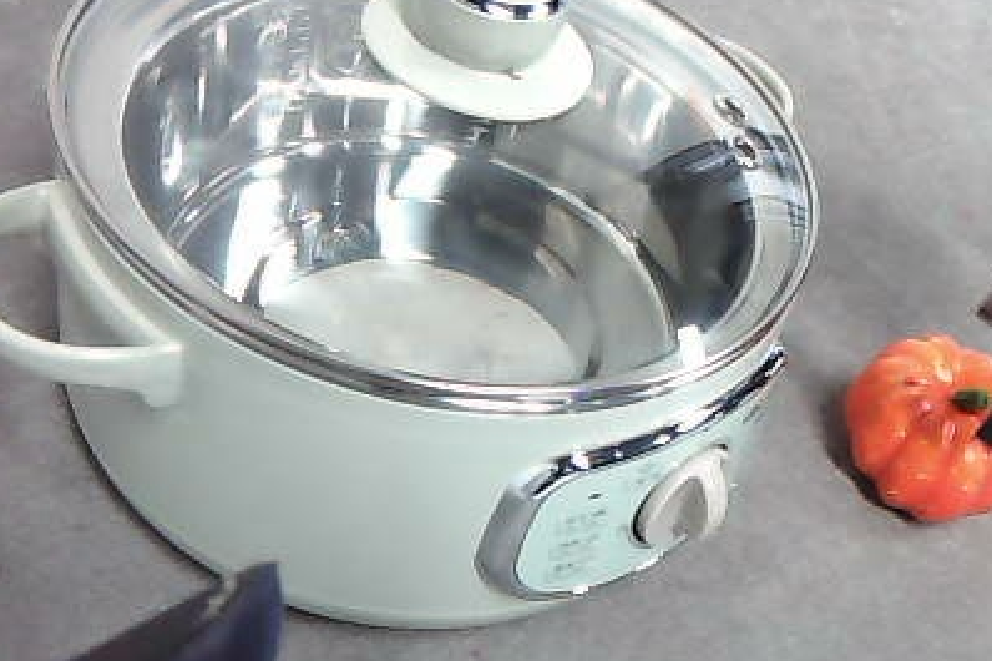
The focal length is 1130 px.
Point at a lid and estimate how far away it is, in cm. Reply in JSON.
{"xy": [402, 145], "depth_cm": 46.5}
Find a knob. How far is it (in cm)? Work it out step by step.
Location: (684, 507)
Edge pixels: (634, 527), (726, 482)
Apparent size = sqrt((726 - 634)^2 + (527 - 482)^2) = 102 px
True size ≈ 3.3 cm
Depth = focal length * true size / apparent size = 1130 * 3.3 / 102 = 36.6 cm
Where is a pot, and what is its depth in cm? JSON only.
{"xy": [429, 233], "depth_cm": 49.7}
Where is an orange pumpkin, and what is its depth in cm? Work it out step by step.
Location: (923, 400)
Edge pixels: (903, 339), (968, 512)
Apparent size = sqrt((968 - 903)^2 + (512 - 339)^2) = 185 px
True size ≈ 8.0 cm
Depth = focal length * true size / apparent size = 1130 * 8.0 / 185 = 48.9 cm
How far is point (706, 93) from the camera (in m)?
0.44
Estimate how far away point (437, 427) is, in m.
0.29
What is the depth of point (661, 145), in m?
0.45
